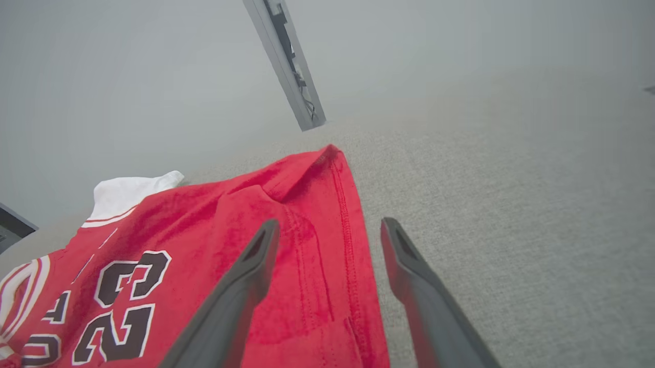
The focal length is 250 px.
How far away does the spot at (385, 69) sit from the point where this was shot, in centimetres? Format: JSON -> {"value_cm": 58.1}
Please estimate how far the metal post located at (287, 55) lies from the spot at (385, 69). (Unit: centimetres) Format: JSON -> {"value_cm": 22.5}
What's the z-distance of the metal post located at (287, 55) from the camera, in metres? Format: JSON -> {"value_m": 0.562}
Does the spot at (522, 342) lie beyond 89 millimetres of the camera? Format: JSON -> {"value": true}
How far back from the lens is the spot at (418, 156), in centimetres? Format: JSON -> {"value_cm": 23.3}
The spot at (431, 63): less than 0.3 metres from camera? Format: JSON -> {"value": false}
